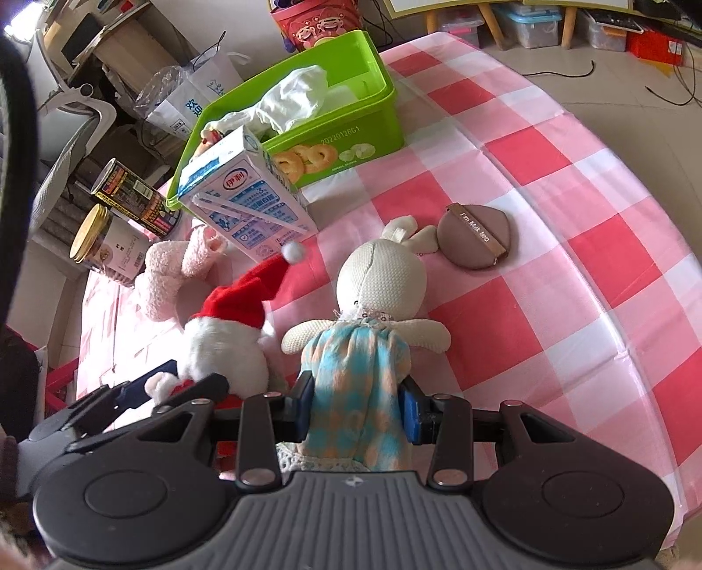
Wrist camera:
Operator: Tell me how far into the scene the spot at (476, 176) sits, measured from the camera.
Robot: The spot at (476, 176) sits about 23.0 centimeters away.
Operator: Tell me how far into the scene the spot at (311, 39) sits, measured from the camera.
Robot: The spot at (311, 39) sits about 75.6 centimeters away.
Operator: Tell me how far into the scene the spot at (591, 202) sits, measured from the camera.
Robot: The spot at (591, 202) sits about 18.3 centimeters away.
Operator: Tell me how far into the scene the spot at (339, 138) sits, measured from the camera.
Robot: The spot at (339, 138) sits about 25.3 centimeters away.
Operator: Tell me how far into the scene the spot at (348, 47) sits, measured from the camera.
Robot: The spot at (348, 47) sits about 31.9 centimeters away.
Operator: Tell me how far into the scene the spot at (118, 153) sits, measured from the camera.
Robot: The spot at (118, 153) sits about 127.2 centimeters away.
